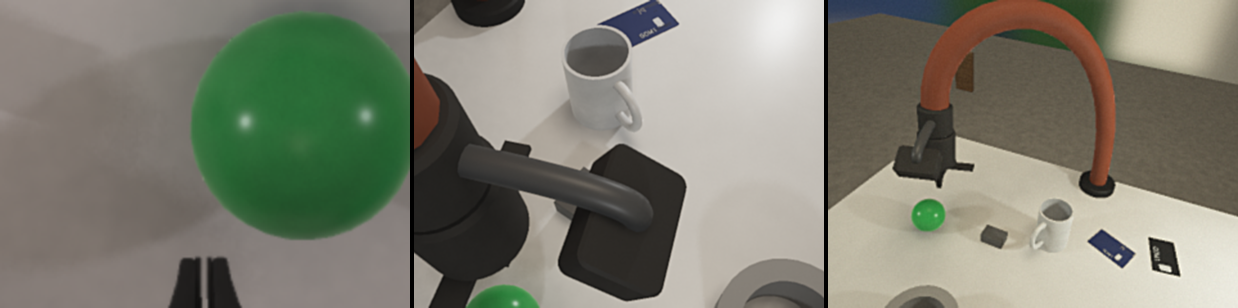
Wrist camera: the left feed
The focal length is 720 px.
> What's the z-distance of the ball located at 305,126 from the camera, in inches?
7.0
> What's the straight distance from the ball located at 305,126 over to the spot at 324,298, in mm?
122
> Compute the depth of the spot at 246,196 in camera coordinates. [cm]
18.9
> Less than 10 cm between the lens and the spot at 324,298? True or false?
false
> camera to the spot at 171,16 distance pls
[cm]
22.7
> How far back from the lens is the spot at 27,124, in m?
0.242
